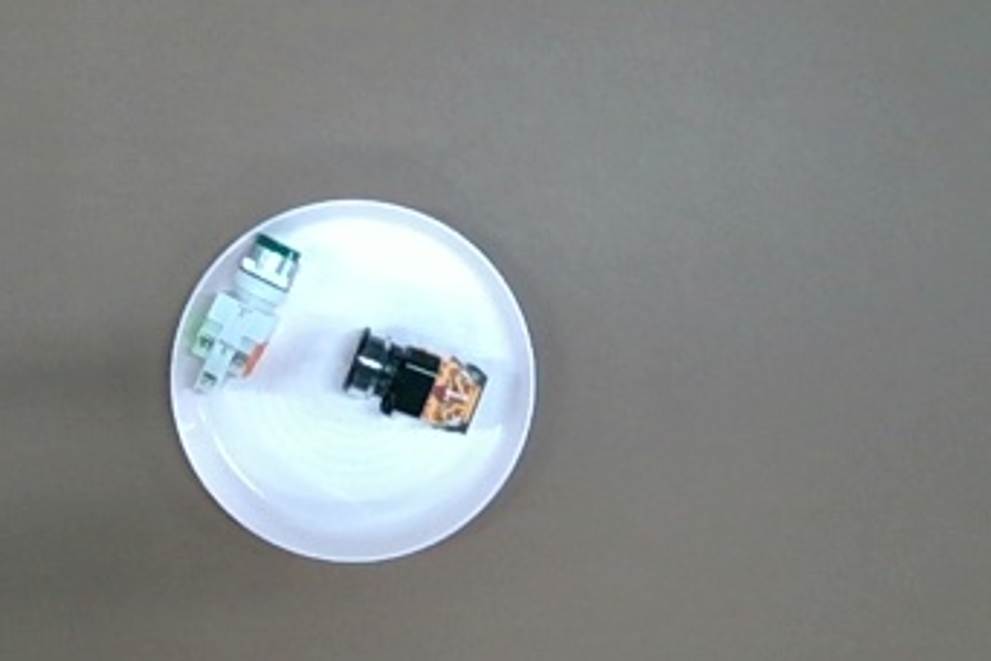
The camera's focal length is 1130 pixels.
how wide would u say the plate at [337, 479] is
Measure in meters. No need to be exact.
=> 0.18 metres
